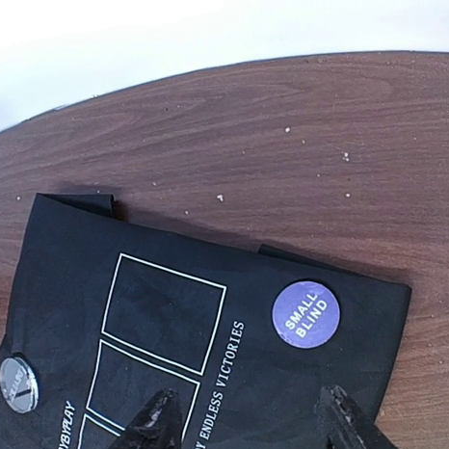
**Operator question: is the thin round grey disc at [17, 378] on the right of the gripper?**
Nope

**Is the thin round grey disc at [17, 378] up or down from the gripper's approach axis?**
Down

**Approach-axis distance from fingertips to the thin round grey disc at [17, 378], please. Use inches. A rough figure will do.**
4 inches

